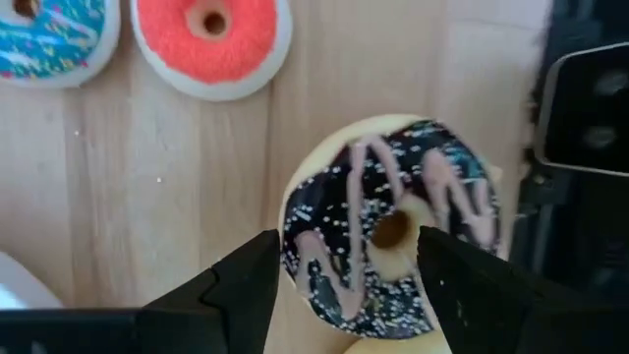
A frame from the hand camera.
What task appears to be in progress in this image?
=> Grasping a donut
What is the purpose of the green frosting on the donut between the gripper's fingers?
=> The frosting on that donut is not green; it is dark, with pale pink stripes and light speckles.
Relative to the gripper, is the sprinkled chocolate donut seen at (394,231) on the left?
=> no
Depth of the sprinkled chocolate donut seen at (394,231) from the viewer in m?
=> 0.10
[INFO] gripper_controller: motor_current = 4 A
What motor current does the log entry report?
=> 4 A
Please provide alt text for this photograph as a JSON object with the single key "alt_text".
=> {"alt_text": "A robotic gripper positioned over a dark-frosted donut with pink stripes, with other donuts on a wooden surface."}
